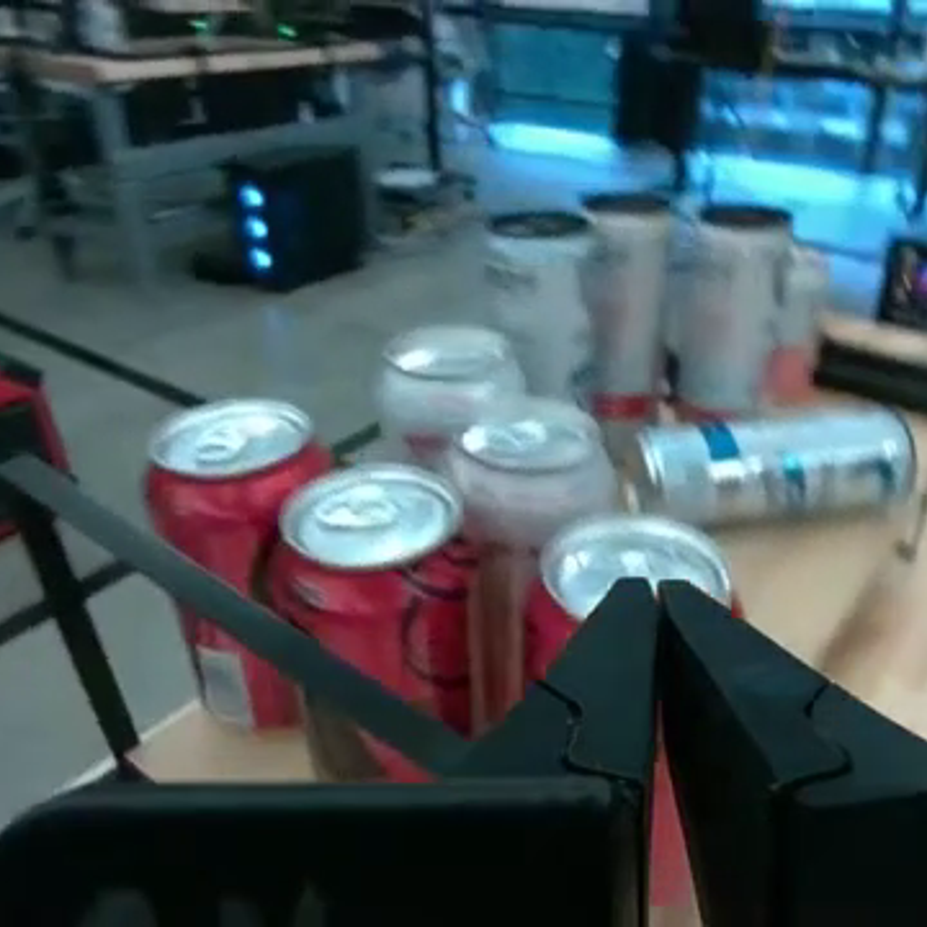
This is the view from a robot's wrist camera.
Operator: Is the width of the silver-topped can at (x=820, y=462) small enough for fingers that open to 20 mm?
A: No
B: Yes
Robot: A: No
Operator: If someone dragged the silver-topped can at (x=820, y=462) to the white-and-red can at (x=238, y=454), would that drag bring the object closer to the camera or farther from it?
A: farther
B: closer
Robot: B: closer
Operator: Picture-wise, does getting the white can at (x=534, y=240) to the white-and-red can at (x=238, y=454) require moving it down or up?
A: up
B: down
Robot: B: down
Operator: Looking at the picture, would you say the silver-topped can at (x=820, y=462) is left or right of the white-and-red can at (x=238, y=454)?
A: right
B: left
Robot: A: right
Operator: On the image's horizontal axis, does the white can at (x=534, y=240) fall left or right of the silver-topped can at (x=820, y=462)?
A: right
B: left
Robot: B: left
Operator: Choose up or down. In the frame, which way is the silver-topped can at (x=820, y=462) from the white can at (x=534, y=240)?
A: up
B: down
Robot: B: down
